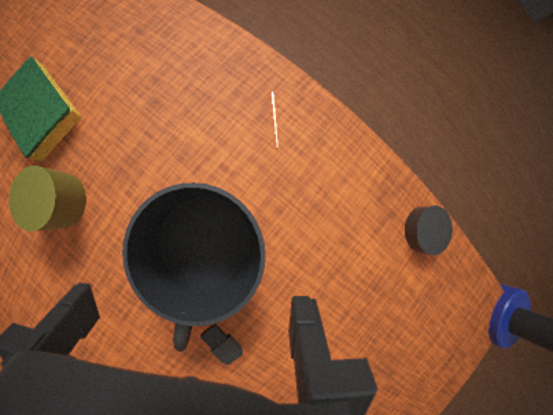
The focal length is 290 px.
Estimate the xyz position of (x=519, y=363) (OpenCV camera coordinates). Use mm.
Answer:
(1431, 848, 1088)

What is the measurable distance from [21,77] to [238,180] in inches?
10.37

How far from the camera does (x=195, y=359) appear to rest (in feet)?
0.824

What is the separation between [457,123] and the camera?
1.008 meters

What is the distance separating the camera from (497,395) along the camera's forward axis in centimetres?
106.0

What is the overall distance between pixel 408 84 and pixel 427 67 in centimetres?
15.7

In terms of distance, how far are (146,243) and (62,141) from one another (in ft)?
0.510

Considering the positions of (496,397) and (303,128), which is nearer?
(303,128)

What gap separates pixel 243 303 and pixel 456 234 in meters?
0.271

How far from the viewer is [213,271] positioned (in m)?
0.253

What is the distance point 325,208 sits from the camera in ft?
0.903

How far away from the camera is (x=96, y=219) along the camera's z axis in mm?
240

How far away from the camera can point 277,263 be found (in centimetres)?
26.7

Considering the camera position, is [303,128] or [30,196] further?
[303,128]

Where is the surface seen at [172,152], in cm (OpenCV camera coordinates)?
(-9.5, -5.2, 25.4)

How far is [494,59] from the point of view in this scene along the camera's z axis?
1084 millimetres

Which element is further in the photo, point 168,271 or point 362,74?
point 362,74
